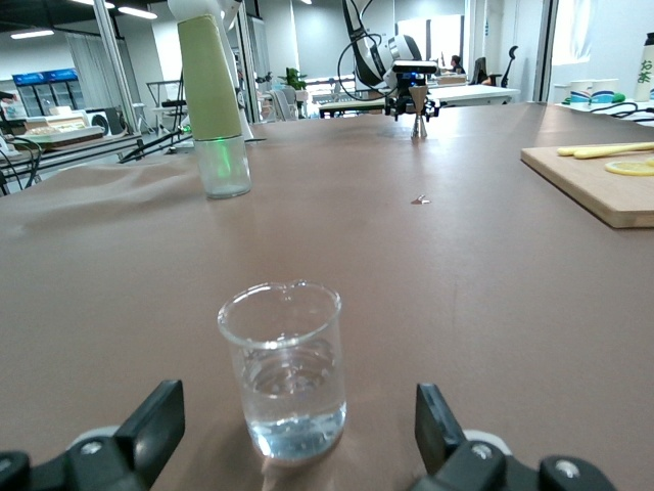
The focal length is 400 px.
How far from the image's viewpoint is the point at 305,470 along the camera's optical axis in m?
0.16

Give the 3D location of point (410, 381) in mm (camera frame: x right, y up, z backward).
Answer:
(41, -68, -199)

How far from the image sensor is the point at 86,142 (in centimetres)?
174.9

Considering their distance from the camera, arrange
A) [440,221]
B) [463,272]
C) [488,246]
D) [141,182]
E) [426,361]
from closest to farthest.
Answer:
[426,361]
[463,272]
[488,246]
[440,221]
[141,182]

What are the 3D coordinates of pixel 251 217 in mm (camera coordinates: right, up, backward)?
(-93, 36, -475)

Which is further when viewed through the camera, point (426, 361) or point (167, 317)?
point (167, 317)

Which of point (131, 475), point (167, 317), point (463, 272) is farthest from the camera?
point (463, 272)

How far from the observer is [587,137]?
2.544 ft

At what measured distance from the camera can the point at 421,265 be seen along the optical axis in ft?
1.05

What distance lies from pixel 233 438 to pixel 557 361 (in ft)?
0.54

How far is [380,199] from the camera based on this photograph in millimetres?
498

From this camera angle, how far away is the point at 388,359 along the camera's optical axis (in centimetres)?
21.7

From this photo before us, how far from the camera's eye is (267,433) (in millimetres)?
157

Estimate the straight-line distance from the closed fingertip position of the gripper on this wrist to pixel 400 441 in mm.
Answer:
47

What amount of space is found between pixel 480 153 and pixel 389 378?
60.7 centimetres

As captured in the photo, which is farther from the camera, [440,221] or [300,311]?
[440,221]

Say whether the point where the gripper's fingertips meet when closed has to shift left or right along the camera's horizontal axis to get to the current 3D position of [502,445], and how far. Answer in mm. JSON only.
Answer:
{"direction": "right", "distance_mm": 57}

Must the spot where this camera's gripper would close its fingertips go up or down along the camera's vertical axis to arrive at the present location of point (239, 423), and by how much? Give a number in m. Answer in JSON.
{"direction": "down", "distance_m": 0.023}

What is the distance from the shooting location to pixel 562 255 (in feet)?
1.03

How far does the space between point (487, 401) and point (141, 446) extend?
14.6 centimetres

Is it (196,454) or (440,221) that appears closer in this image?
(196,454)

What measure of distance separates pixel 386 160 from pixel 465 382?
0.58 metres

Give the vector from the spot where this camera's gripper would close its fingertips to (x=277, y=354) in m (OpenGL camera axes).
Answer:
(-0.009, 0.020, 0.017)

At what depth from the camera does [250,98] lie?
1682 millimetres

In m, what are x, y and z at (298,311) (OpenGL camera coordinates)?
(-0.015, -0.031, -0.191)

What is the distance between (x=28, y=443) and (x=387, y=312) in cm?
20.1

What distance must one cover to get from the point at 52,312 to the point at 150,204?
30.4cm
